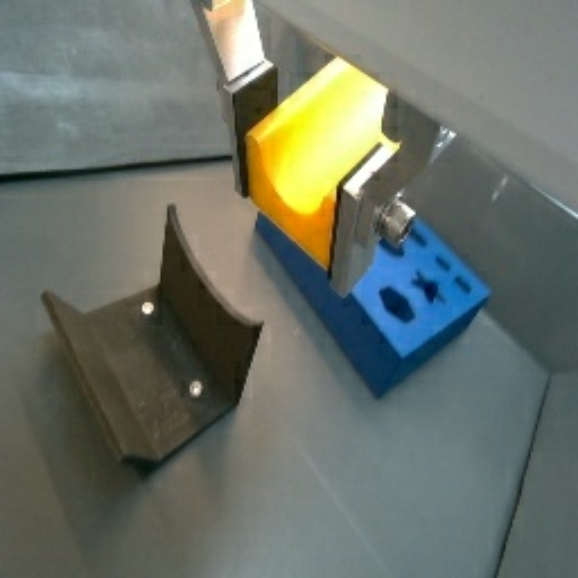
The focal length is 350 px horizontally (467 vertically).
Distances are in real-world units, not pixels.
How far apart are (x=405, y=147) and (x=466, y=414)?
14.33 inches

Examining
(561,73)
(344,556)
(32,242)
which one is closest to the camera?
(561,73)

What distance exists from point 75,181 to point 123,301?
0.525 ft

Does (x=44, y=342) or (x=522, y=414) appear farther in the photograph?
(x=522, y=414)

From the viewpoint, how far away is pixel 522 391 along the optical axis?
45.1cm

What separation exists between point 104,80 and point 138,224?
0.153 meters

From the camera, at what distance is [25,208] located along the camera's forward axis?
348 millimetres

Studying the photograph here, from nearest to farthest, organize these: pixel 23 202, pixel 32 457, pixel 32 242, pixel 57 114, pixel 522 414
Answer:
pixel 32 457
pixel 32 242
pixel 23 202
pixel 57 114
pixel 522 414

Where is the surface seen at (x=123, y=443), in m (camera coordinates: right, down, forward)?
(-0.096, 0.070, 0.211)

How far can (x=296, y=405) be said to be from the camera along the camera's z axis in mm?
319

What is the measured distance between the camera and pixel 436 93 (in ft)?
0.203

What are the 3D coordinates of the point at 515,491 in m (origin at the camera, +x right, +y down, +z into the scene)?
(0.232, 0.151, 0.347)

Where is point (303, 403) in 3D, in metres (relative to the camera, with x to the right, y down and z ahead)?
(0.019, 0.079, 0.324)

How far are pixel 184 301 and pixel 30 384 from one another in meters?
0.120

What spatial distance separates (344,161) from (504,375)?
43.3 cm

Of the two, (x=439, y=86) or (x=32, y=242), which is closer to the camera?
(x=439, y=86)

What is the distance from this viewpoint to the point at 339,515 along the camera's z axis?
10.67 inches

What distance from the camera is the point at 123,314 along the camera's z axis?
0.998ft

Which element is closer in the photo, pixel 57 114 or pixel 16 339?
pixel 16 339

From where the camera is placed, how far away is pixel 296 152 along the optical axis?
141mm

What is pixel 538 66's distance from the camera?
0.165ft

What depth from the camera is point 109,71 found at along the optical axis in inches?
16.98

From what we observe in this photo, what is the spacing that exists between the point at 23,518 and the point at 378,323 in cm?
29.3
